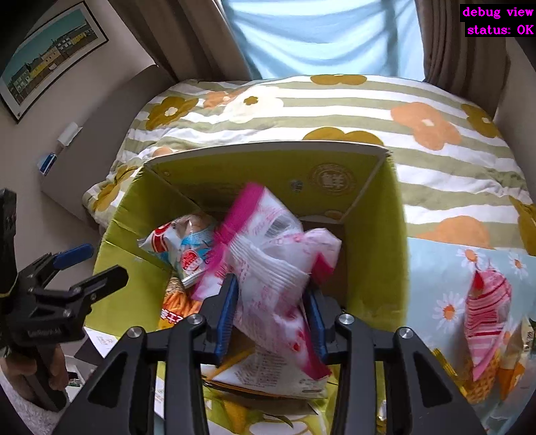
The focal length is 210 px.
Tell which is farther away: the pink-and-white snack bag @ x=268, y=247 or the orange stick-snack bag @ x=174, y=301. the orange stick-snack bag
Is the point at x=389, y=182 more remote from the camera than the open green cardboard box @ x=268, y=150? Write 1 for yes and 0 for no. 0
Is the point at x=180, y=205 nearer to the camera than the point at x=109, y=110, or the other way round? the point at x=180, y=205
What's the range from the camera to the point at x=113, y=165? 901 millimetres
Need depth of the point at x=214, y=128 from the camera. 838 millimetres
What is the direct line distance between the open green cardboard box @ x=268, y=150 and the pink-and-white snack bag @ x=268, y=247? 113 millimetres
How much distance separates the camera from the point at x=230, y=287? 101 millimetres
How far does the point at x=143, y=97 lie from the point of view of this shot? 1006 millimetres
